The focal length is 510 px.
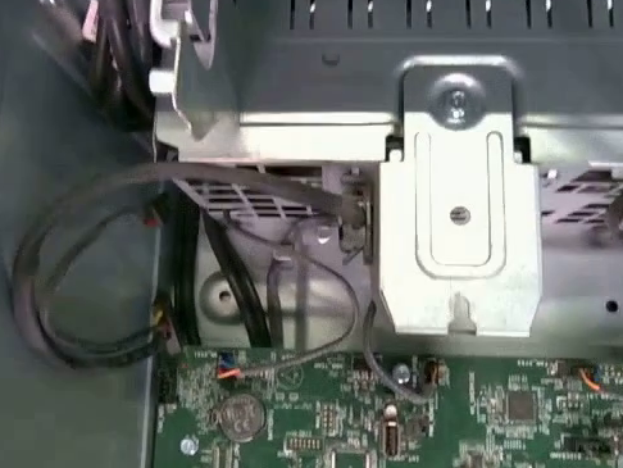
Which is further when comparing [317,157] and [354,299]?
[354,299]

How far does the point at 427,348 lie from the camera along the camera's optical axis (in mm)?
228

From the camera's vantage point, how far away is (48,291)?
0.132 metres

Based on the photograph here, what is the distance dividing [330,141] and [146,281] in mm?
108

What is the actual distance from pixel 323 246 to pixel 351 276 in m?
0.020

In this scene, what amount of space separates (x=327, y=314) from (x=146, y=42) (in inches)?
5.66

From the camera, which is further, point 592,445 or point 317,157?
point 592,445

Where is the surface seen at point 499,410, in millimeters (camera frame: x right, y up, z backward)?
(82, -78, -219)

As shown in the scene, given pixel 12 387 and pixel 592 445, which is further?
pixel 592 445

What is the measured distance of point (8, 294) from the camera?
126 millimetres

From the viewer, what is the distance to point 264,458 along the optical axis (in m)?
0.219

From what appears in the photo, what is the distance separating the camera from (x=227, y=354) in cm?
22.8

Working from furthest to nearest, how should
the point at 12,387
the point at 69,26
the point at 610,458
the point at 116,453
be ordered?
the point at 610,458 > the point at 116,453 > the point at 69,26 > the point at 12,387

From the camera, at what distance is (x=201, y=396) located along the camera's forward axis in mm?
225

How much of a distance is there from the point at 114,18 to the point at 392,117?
85 millimetres

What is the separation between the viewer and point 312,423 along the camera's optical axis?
22.1cm

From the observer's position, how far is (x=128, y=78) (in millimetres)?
154

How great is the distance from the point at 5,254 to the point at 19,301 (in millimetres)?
12

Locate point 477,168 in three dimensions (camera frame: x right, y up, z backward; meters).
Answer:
(0.050, 0.020, -0.155)

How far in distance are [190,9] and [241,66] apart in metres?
0.052

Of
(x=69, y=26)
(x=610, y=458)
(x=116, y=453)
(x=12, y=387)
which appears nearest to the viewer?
(x=12, y=387)

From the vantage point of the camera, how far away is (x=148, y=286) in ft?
0.720

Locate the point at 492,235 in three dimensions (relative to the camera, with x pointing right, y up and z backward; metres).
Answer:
(0.054, 0.000, -0.151)
